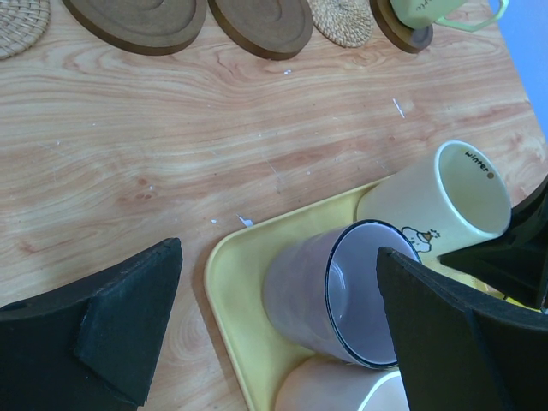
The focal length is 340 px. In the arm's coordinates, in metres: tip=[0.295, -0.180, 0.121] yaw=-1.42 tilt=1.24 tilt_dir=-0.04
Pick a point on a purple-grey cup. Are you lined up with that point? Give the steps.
Purple-grey cup: pixel (312, 294)
Where the gripper would land if lowered vertically: (209, 273)
Offset right in the image ~ 0.043 m
Offset up in the image ~ -0.015 m
Image right, in the arm's axes = (cos(yaw), sin(yaw)) = (cos(-1.42), sin(-1.42)) = (0.150, -0.989)
Image up, in the arm's axes = (-sin(yaw), cos(yaw)) = (0.989, 0.150)
Move = offset right * image right + offset up * image up = 0.043 * (0.150, -0.989) + (-0.015) * (0.989, 0.150) = (-0.008, -0.045) m
Target = tip + move = (0.295, -0.180) + (-0.008, -0.045) = (0.287, -0.225) m
Distance to move = sqrt((-0.008)**2 + (-0.045)**2) = 0.046 m
Lined up (within 0.02 m)? 0.046 >= 0.02, so no
